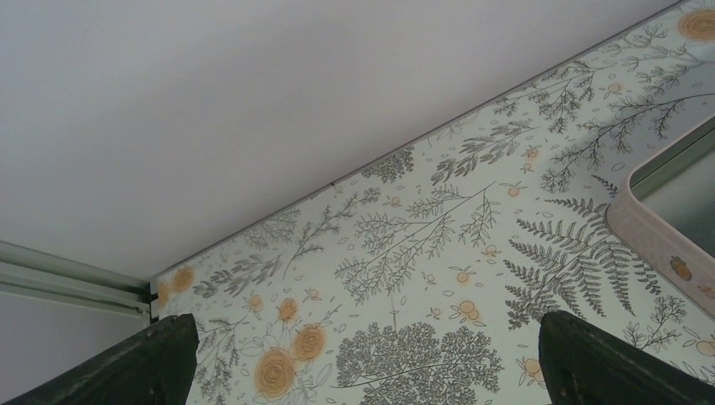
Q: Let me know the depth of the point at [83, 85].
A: 0.239 m, roughly.
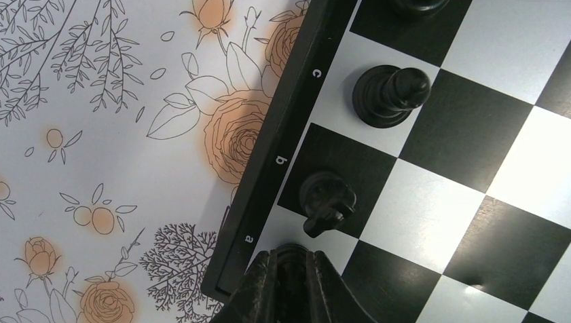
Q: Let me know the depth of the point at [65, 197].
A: 0.133 m, roughly.
